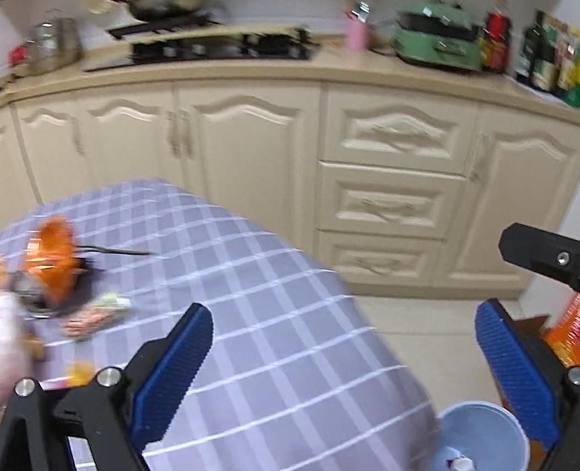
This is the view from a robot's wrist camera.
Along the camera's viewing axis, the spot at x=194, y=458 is 180 mm out.
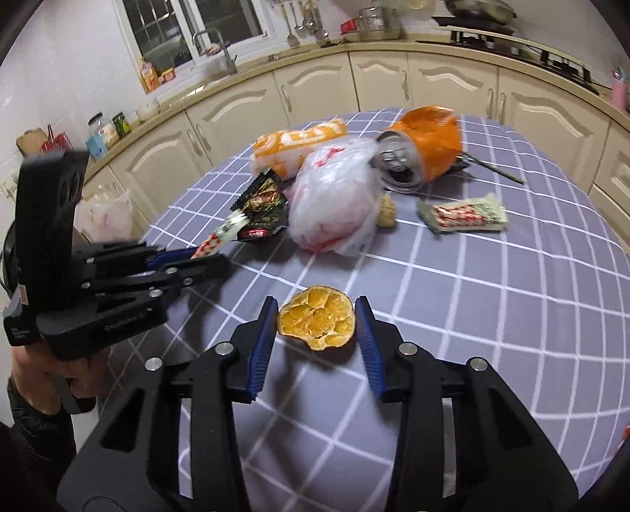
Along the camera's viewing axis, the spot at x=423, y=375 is 63 mm out.
